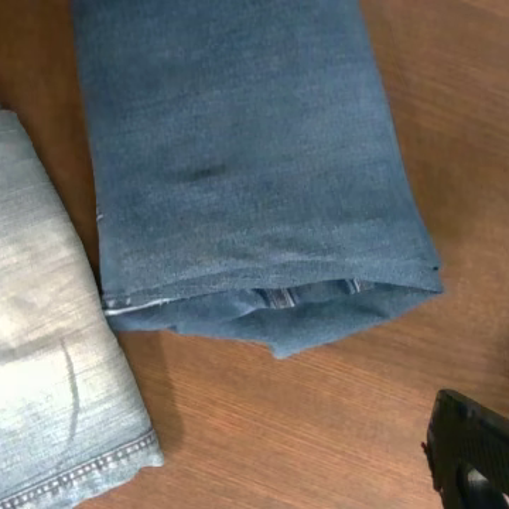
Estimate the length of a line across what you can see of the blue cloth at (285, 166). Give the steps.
True size ≈ 18.2 cm
Edges: (96, 187), (398, 155)
Apparent size = √((398 - 96)² + (187 - 155)²) = 304 px
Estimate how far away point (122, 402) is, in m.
0.273
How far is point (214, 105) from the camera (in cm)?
26.8
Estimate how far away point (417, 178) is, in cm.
32.1
